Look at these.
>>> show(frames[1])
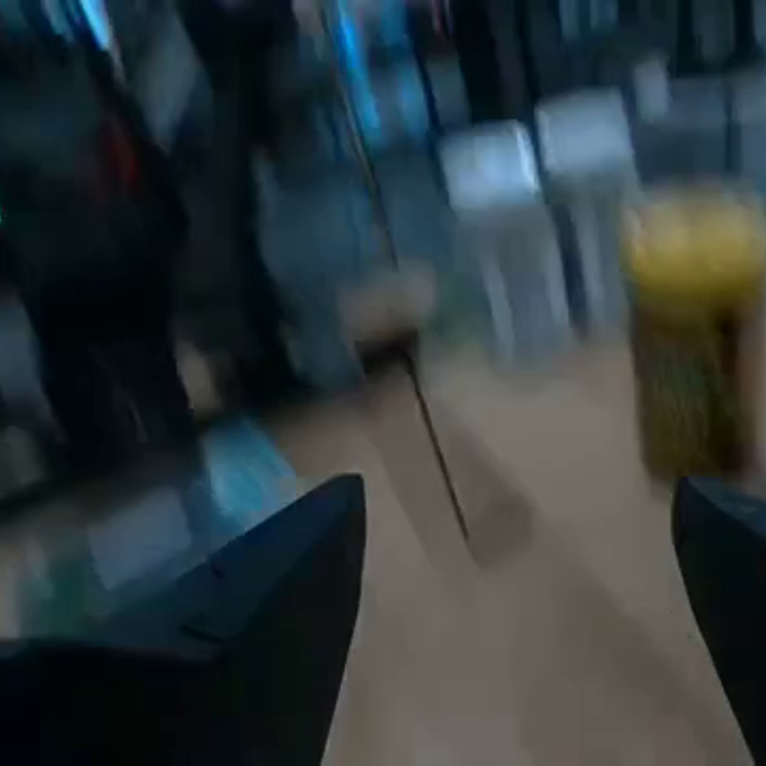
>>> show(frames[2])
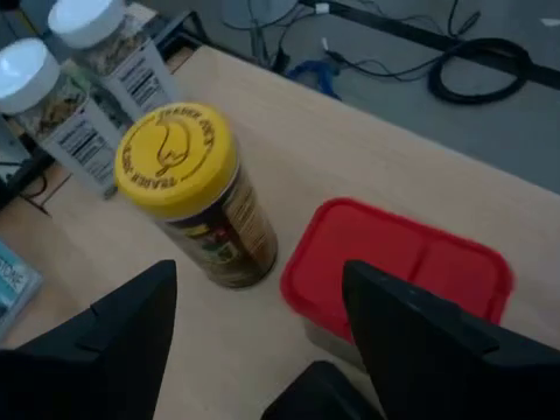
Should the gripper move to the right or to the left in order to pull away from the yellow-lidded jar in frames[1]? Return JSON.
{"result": "left"}
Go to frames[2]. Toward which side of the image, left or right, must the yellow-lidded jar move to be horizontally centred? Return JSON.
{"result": "right"}
